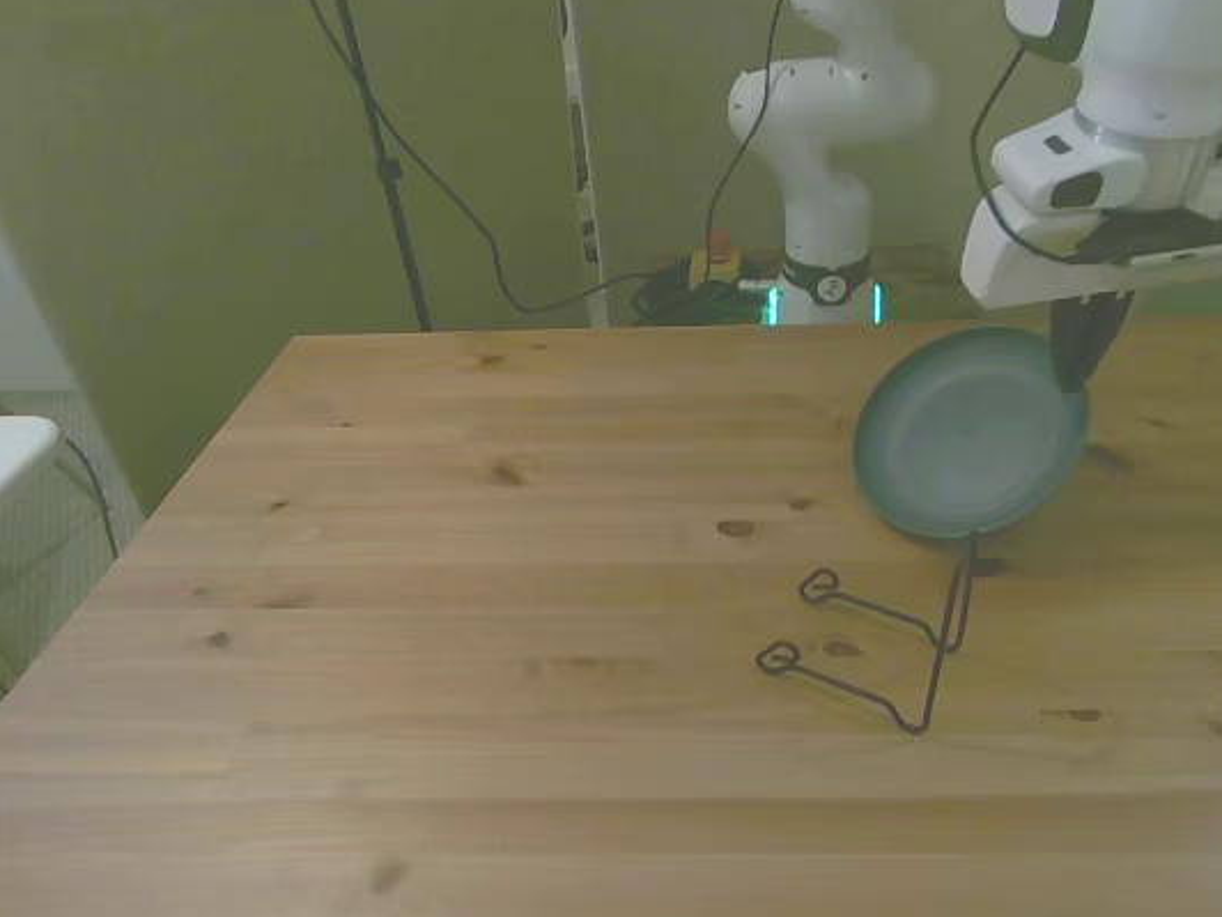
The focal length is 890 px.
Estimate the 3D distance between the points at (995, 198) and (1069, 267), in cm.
7.1
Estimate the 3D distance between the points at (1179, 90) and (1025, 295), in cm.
15.3
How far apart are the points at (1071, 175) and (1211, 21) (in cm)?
10.2
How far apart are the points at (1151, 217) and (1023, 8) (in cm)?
15.6
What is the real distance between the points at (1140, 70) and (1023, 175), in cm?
8.2
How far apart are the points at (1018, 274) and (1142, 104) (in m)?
0.12
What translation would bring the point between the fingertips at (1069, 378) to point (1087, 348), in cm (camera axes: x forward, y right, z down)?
-3.0, 0.1, -2.2
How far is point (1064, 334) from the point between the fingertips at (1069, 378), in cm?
5.2
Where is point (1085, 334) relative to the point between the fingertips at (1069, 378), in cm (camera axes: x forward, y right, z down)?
-4.2, -0.6, -3.1
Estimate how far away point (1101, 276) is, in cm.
60.3
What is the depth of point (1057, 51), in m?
0.55
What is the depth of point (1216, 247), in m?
0.60
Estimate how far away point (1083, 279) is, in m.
0.60
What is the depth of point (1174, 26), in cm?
47.7
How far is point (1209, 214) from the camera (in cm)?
58.9
